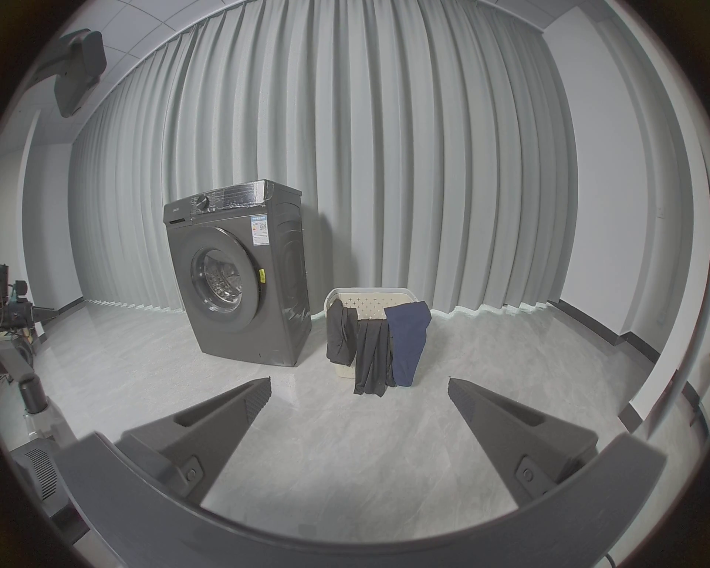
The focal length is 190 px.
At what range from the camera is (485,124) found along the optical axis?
888mm

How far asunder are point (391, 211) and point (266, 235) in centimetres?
77.7

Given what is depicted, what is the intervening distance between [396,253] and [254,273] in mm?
838

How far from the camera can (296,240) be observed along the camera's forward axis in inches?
36.80

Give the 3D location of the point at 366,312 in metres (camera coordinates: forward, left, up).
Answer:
(0.959, -0.057, -0.144)

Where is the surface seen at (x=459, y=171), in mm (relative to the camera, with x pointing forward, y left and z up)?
(1008, -653, 702)

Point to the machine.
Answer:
[237, 270]

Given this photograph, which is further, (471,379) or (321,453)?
(471,379)

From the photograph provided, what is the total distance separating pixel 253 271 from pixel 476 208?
1371mm

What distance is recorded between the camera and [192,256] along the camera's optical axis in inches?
26.73

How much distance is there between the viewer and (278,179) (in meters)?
1.069

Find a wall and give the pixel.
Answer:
[614, 185]

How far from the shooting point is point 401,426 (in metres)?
0.584

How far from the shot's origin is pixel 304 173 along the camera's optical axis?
1.043 m

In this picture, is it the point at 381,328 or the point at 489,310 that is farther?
the point at 489,310

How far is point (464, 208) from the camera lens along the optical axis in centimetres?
106.3

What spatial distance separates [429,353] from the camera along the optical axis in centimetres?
96.0

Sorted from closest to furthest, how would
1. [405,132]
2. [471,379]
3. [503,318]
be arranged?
[471,379] < [405,132] < [503,318]

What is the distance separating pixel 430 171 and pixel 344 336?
1063 millimetres
